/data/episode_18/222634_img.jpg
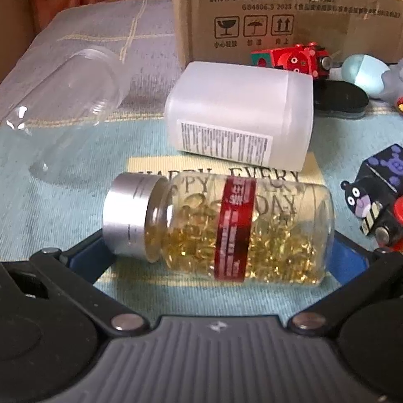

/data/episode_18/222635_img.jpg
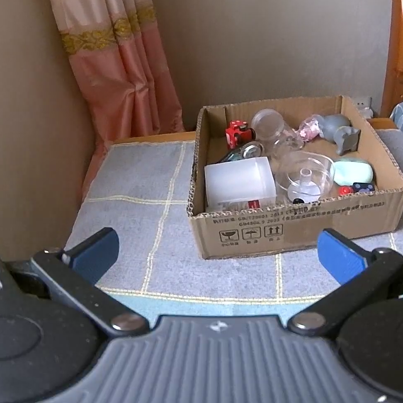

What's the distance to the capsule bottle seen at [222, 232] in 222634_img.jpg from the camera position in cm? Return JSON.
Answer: {"result_cm": 11.2}
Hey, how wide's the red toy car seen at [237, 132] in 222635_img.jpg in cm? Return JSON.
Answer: {"result_cm": 4.0}
